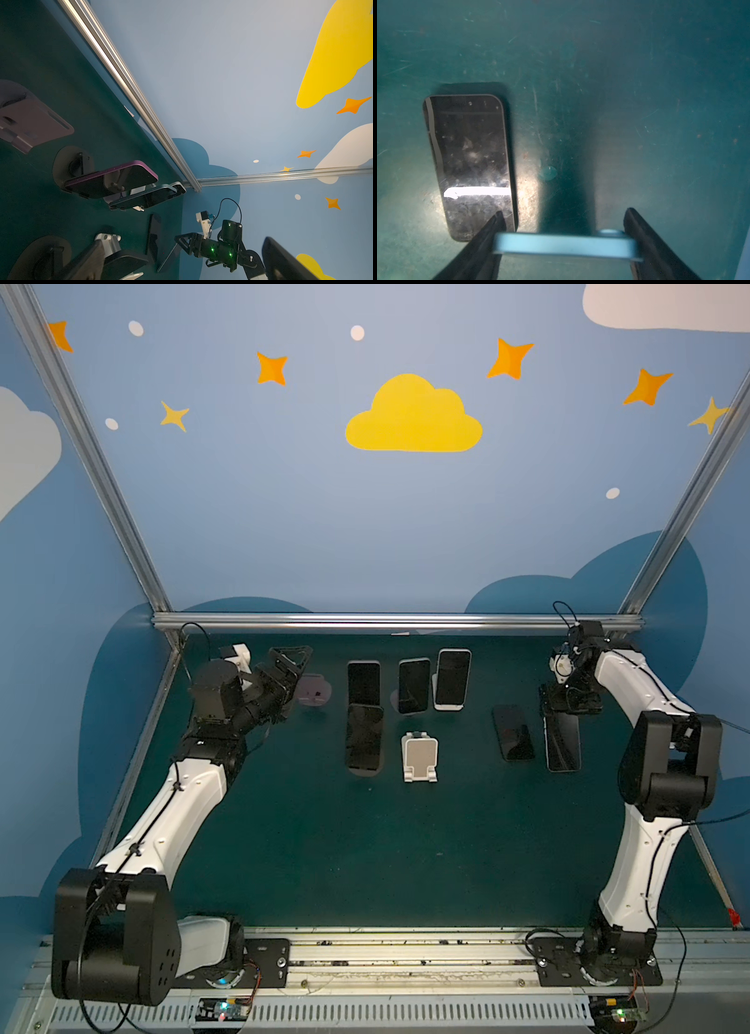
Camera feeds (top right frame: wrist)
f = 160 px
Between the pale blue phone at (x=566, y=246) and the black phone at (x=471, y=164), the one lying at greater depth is the black phone.
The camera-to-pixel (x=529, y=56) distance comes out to 0.133 metres.
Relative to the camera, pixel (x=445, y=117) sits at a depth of 0.138 metres.
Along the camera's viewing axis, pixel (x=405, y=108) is 0.143 metres out.
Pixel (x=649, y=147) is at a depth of 0.161 metres.
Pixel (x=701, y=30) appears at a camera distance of 0.133 metres.
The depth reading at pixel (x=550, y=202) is 0.173 metres.
